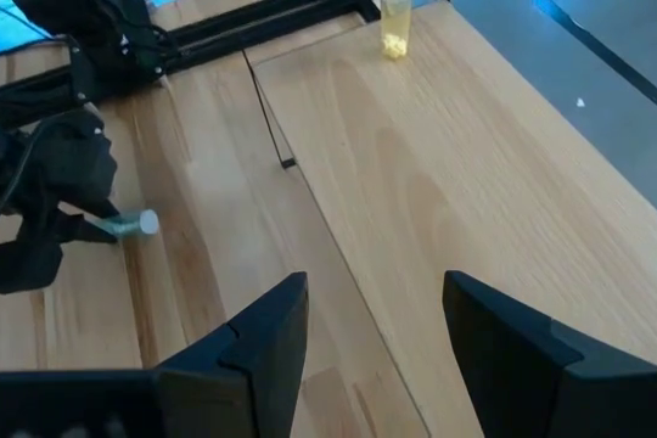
[INFO] fingertips to the yellow bottle: 27.6 centimeters.
